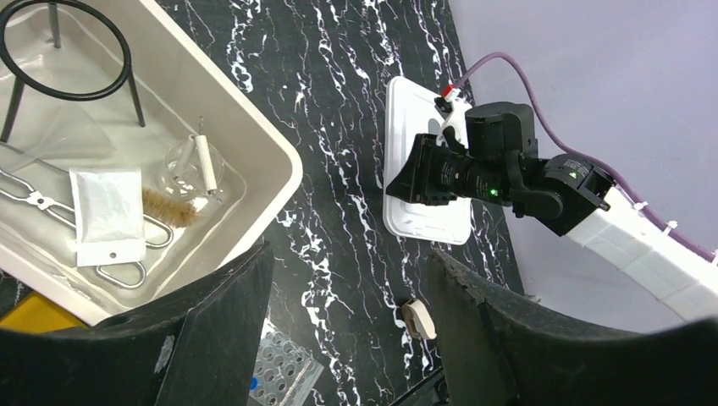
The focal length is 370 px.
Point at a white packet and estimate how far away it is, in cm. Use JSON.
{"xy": [106, 188], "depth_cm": 35.5}
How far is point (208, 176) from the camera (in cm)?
36.0
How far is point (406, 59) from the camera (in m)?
0.702
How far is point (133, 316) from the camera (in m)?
0.075
